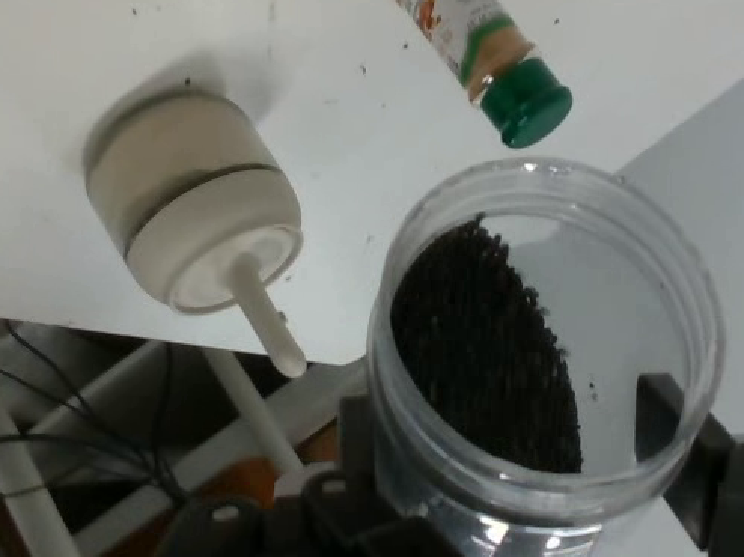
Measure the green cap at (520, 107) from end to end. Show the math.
True size: about 3.2 cm
Edge pixels: (497, 127), (556, 78)
Apparent size = sqrt((556 - 497)^2 + (127 - 78)^2) = 77 px
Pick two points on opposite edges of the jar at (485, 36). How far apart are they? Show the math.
True size: about 3.3 cm
Edge pixels: (449, 65), (509, 18)
Apparent size = sqrt((509 - 449)^2 + (65 - 18)^2) = 76 px
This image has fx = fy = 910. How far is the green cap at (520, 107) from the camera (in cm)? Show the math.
Depth = focal length * true size / apparent size = 910 * 3.2 / 77 = 37.8 cm
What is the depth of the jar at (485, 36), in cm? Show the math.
Depth = focal length * true size / apparent size = 910 * 3.3 / 76 = 39.5 cm
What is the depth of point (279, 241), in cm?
41.2
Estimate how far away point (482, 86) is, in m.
0.405
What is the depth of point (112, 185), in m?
0.396
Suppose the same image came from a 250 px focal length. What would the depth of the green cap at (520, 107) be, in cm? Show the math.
Depth = focal length * true size / apparent size = 250 * 3.2 / 77 = 10.4 cm
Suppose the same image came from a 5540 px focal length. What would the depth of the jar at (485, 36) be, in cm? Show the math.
Depth = focal length * true size / apparent size = 5540 * 3.3 / 76 = 240.6 cm
